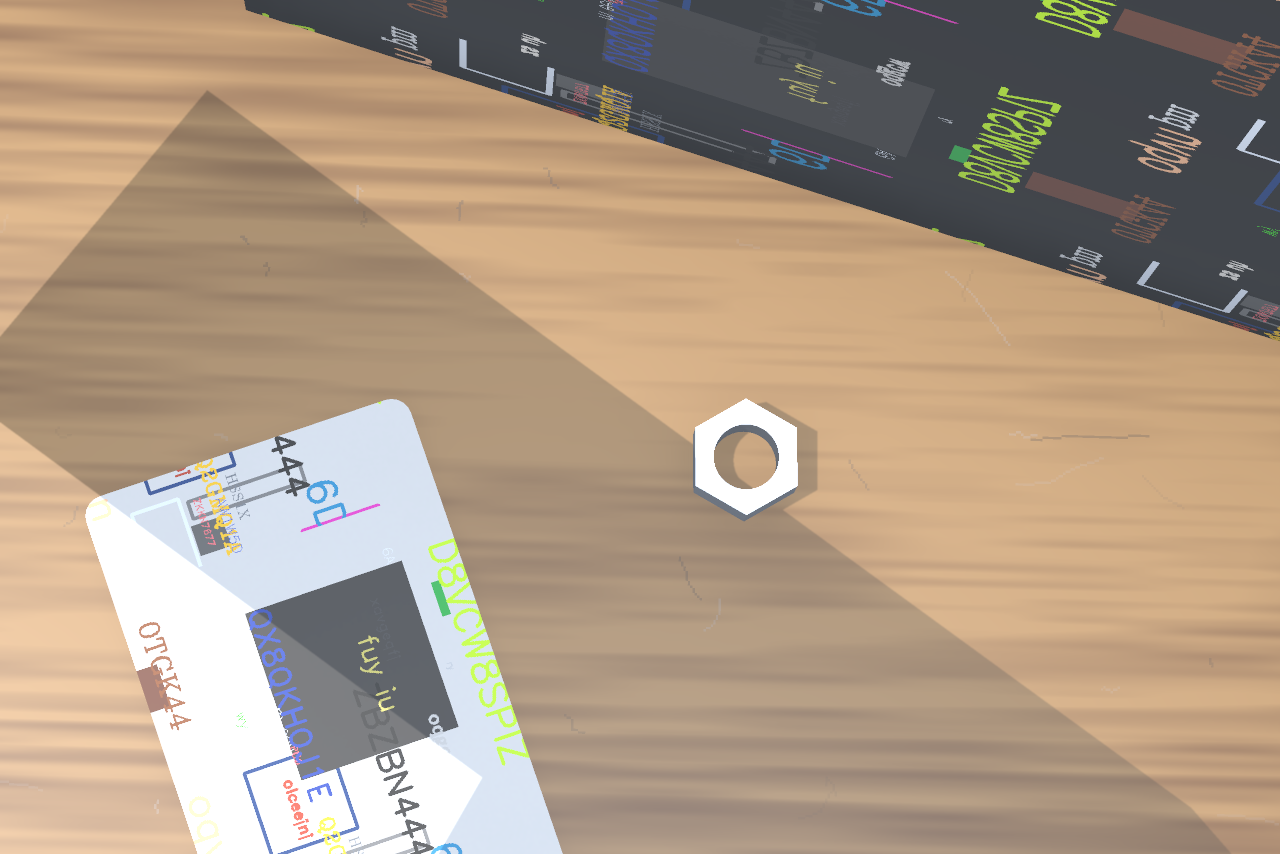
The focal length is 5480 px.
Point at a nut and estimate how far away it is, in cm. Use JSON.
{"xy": [761, 427], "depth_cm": 86.2}
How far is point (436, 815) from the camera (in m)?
0.860
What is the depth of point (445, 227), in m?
0.874
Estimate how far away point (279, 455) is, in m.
0.867
